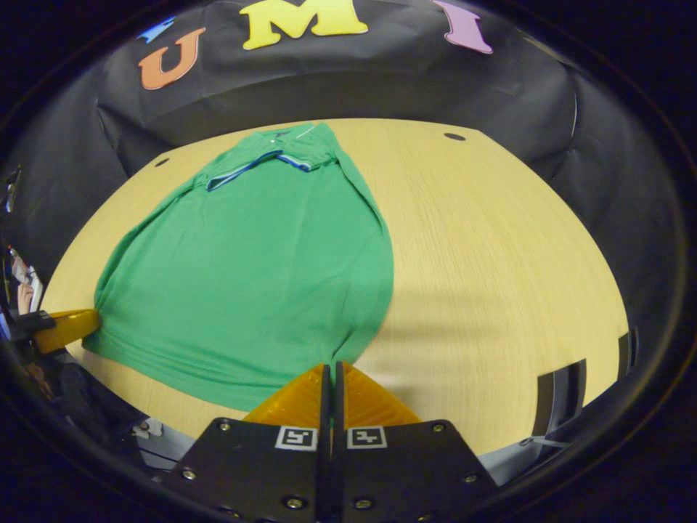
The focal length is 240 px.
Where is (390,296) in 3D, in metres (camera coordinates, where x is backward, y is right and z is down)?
(-0.185, 0.034, 0.031)

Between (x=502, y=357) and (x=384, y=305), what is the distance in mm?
113

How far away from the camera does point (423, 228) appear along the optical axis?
0.784ft

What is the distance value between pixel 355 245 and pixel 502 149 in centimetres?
54.7

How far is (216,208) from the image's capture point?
27.4cm

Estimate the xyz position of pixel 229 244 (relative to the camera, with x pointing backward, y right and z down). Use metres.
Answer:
(-0.229, -0.128, -0.022)

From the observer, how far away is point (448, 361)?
146 millimetres

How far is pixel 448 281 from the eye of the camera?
7.60 inches

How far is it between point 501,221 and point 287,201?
0.272 metres

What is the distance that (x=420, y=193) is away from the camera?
285 mm

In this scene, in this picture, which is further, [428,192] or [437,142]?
[437,142]

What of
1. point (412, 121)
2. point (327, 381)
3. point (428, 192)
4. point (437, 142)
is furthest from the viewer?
point (412, 121)

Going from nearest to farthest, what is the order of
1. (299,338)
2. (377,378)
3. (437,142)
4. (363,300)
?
(377,378) → (299,338) → (363,300) → (437,142)

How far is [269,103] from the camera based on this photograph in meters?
0.518

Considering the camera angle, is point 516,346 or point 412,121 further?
point 412,121

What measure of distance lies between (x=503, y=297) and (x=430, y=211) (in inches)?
5.42

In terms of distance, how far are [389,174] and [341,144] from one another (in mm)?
168

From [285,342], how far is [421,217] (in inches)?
7.91

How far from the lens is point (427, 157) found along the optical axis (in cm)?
36.8

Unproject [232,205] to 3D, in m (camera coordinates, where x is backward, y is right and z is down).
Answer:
(-0.276, -0.152, -0.085)

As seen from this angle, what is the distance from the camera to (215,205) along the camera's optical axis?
0.922ft

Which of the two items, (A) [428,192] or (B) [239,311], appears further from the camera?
(A) [428,192]

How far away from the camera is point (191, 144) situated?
1.916 feet
